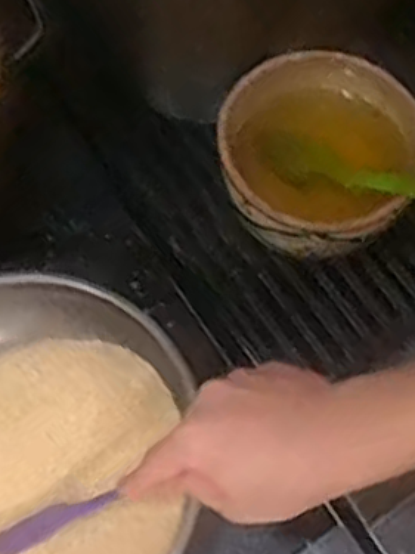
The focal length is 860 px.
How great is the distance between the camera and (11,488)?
60.8cm

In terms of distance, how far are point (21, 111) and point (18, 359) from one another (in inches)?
8.37

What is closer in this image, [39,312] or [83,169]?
[39,312]

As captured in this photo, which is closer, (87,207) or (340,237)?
(340,237)

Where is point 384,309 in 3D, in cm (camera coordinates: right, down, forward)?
(14.3, 2.6, 68.4)

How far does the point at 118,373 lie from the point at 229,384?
16.3 centimetres

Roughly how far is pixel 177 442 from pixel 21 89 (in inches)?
14.26

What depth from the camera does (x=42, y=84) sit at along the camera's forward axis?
717 millimetres

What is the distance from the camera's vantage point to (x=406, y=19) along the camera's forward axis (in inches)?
28.87

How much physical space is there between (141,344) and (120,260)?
12.0cm

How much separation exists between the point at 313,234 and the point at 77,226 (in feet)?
0.766

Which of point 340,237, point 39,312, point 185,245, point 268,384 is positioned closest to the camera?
point 268,384

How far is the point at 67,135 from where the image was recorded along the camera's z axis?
72.6 centimetres

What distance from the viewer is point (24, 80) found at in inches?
28.20

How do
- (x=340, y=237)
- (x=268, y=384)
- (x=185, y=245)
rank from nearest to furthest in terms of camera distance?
1. (x=268, y=384)
2. (x=340, y=237)
3. (x=185, y=245)

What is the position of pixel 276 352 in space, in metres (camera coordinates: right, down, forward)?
(0.055, 0.059, 0.671)

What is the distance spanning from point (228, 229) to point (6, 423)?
0.737 feet

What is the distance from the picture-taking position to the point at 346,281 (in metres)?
0.684

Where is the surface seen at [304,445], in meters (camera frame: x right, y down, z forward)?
(0.053, 0.091, 0.465)

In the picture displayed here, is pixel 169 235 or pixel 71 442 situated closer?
pixel 71 442

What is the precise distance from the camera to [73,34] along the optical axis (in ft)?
2.339

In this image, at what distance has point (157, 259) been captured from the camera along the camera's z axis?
0.718 metres

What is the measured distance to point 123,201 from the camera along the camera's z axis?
0.728m
